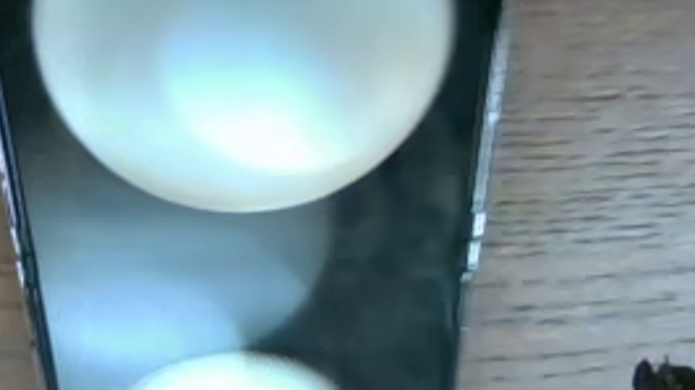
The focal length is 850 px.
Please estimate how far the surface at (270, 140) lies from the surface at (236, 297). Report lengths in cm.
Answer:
3.0 cm
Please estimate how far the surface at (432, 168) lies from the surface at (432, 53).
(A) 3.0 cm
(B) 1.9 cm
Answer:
B
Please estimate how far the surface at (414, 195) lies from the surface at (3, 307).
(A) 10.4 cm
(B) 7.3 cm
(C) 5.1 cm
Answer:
B
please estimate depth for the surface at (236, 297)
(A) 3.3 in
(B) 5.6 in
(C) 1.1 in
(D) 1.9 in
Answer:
B
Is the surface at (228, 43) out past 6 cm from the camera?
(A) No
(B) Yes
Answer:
B
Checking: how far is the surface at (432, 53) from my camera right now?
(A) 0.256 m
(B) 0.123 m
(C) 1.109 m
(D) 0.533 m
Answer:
B
